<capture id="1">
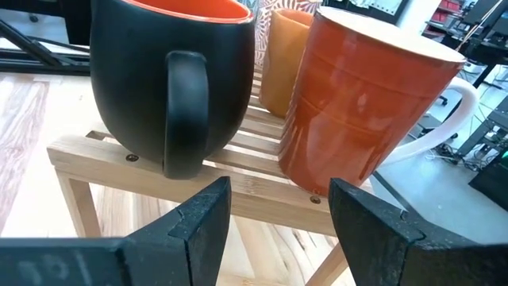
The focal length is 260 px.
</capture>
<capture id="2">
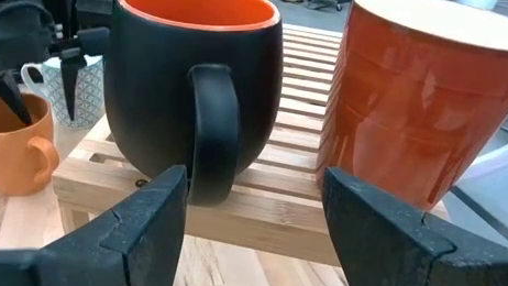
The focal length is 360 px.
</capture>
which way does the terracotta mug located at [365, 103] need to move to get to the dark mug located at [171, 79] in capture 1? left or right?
Left.
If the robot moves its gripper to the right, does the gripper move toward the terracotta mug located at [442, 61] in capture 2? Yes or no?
Yes.
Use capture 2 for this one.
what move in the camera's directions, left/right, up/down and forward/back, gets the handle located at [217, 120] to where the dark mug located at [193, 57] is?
Left: 1.1 centimetres, up: 2.9 centimetres, forward: 1.6 centimetres.
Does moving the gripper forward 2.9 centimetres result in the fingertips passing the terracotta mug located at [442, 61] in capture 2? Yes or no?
No.
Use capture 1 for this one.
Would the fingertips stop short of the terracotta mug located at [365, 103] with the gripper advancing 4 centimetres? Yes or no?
Yes.
